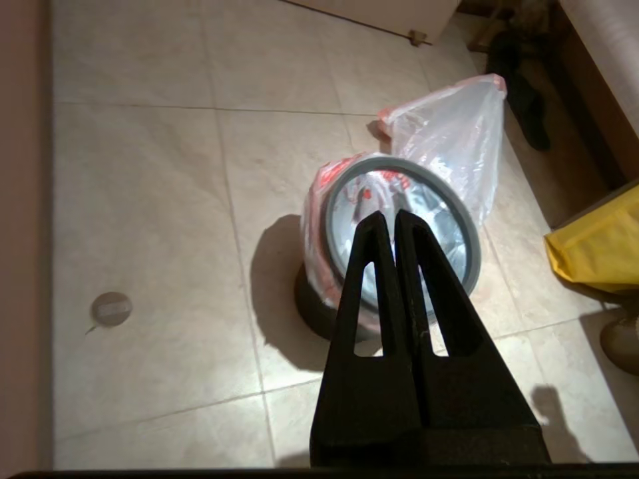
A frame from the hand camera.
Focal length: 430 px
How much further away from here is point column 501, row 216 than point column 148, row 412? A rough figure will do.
roughly 16 in

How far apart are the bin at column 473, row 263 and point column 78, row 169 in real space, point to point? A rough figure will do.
roughly 28 in

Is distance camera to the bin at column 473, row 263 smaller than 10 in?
no

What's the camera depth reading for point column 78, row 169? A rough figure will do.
roughly 32 in

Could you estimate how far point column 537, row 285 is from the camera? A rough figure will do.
roughly 40 in

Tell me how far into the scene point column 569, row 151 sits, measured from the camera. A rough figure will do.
roughly 52 in

